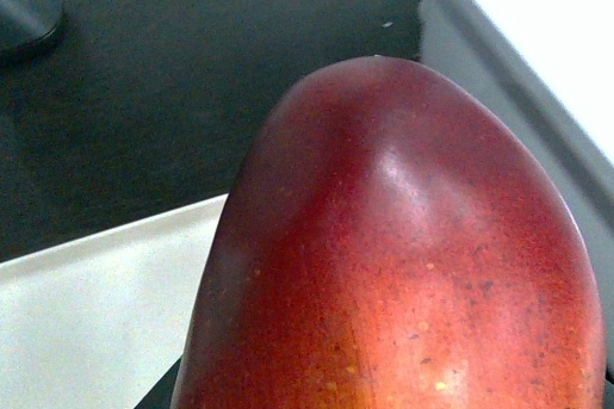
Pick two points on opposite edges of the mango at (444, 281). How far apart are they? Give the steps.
True span ≈ 5.7 cm
Edges: (202, 281), (595, 281)
Apparent span = 595 - 202 = 393 px
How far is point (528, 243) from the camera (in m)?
0.064
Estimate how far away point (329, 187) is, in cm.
6.5
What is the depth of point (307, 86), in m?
0.081
